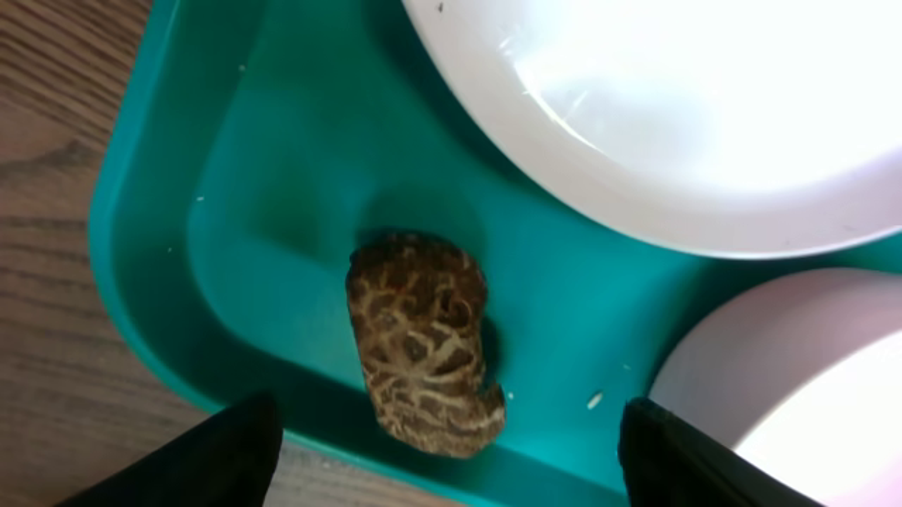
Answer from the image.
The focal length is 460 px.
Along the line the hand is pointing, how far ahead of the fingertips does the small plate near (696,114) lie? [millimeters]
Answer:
49
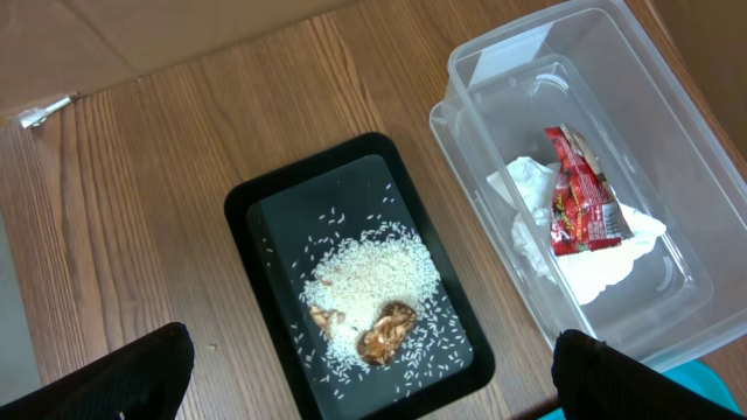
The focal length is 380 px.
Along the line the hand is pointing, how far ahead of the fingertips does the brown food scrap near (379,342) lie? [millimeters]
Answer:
213
